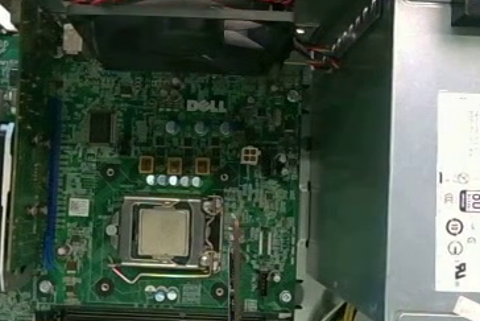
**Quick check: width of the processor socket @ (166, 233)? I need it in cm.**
Looks like 4.5 centimetres.

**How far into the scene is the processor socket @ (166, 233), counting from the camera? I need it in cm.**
The processor socket @ (166, 233) sits about 33.8 centimetres away.

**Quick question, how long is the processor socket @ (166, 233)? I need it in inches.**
2.7 inches, roughly.

